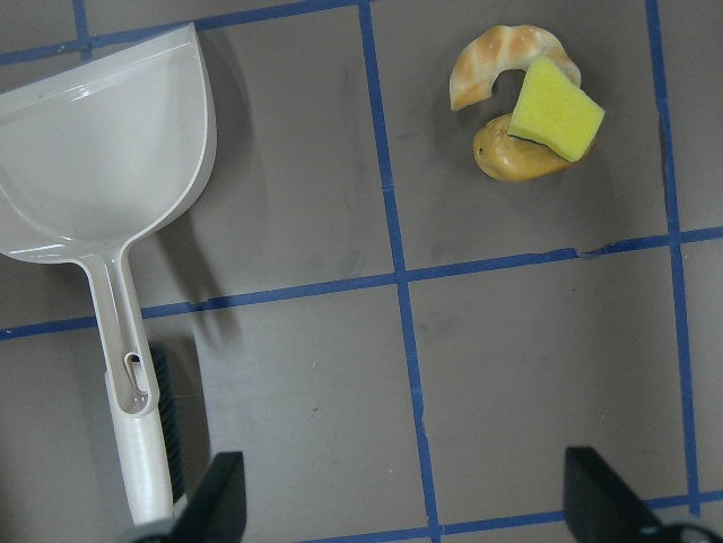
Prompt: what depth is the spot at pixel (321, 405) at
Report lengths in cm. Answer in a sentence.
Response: The picture puts the spot at pixel (321, 405) at a depth of 47.6 centimeters.

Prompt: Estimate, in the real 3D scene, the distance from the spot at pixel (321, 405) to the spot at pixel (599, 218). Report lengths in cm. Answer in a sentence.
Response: Taking depth into account, the spot at pixel (321, 405) and the spot at pixel (599, 218) are 29.3 centimeters apart.

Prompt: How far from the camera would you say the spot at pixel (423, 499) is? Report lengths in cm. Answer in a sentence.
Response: Looking through the camera, the spot at pixel (423, 499) is about 48.3 centimeters away.

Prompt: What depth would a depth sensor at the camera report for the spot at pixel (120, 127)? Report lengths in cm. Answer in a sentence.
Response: From the viewpoint of this photo, the spot at pixel (120, 127) is 45.0 centimeters away.

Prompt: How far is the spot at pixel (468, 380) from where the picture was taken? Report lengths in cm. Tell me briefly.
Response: The spot at pixel (468, 380) sits 46.9 centimeters from the camera.

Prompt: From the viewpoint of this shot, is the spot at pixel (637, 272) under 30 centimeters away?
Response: no

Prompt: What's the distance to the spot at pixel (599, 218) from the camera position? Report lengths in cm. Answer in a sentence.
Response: Looking through the camera, the spot at pixel (599, 218) is about 44.9 centimeters away.

